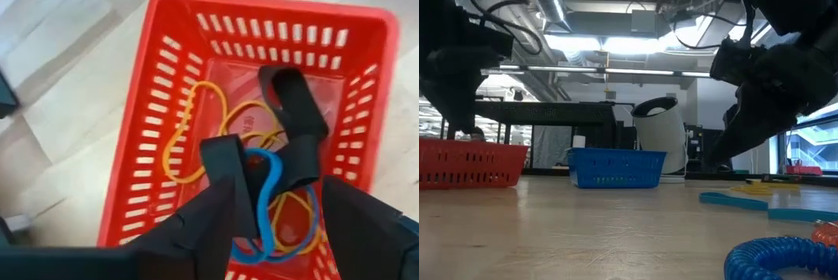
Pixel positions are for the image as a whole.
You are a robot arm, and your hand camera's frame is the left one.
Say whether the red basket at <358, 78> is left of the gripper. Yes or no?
no
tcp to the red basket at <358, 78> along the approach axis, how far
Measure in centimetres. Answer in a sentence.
The forward distance from the fingertips along the gripper's pointing direction to the red basket at <358, 78> is 5.5 centimetres.
